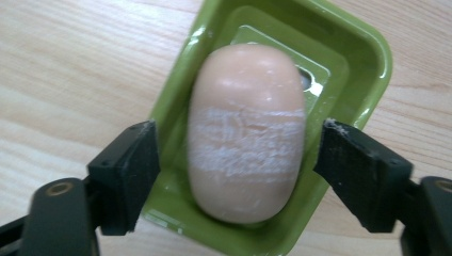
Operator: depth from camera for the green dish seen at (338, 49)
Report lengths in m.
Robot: That's 0.126 m.
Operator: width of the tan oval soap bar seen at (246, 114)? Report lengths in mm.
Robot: 53 mm
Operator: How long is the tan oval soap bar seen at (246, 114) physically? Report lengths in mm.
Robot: Around 84 mm long.
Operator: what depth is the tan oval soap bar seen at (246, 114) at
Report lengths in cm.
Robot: The depth is 9.8 cm.
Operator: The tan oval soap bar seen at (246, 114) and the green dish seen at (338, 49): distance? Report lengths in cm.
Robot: That's roughly 7.0 cm.
